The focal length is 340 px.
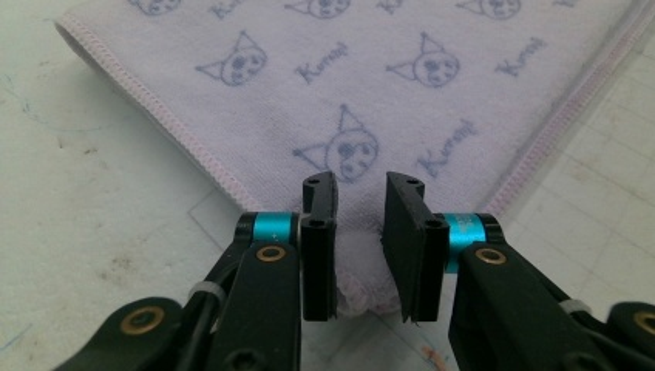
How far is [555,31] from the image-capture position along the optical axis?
15.2 centimetres

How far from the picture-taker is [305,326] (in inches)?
4.12

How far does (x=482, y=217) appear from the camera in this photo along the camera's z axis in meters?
0.082

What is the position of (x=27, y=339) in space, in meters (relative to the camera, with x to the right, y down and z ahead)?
(-0.094, 0.048, 0.104)

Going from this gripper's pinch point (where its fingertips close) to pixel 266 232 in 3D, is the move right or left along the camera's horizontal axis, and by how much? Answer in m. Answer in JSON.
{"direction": "left", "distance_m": 0.024}

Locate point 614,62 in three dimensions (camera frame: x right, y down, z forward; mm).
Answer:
(132, -57, 153)

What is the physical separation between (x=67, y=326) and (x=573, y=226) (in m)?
0.174

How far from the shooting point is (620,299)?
107 mm

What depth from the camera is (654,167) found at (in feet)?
0.427

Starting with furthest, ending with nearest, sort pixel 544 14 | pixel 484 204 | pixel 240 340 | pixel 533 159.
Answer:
1. pixel 544 14
2. pixel 533 159
3. pixel 484 204
4. pixel 240 340

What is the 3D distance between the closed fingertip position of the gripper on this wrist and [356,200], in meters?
0.011

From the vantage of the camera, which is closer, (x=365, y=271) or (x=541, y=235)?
(x=365, y=271)

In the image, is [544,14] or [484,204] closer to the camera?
[484,204]

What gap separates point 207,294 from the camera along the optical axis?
0.064m

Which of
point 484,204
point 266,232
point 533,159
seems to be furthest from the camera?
point 533,159

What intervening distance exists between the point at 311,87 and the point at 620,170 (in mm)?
125

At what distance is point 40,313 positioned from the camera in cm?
10.8

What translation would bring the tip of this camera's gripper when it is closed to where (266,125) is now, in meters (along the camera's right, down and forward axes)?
(-0.031, -0.029, 0.005)

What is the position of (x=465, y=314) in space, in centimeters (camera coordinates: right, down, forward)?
(2.9, 2.7, 7.0)

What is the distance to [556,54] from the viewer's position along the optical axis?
14.8 centimetres

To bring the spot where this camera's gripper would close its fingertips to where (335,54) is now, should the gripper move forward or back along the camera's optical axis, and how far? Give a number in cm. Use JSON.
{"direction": "forward", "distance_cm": 2.6}

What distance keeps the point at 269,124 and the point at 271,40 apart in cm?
4.7

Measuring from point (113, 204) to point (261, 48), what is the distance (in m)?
0.085

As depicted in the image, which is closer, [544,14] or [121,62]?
[121,62]

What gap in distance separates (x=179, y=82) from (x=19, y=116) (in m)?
0.083

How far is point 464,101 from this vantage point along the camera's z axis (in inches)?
5.02

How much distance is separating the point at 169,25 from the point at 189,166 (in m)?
0.064
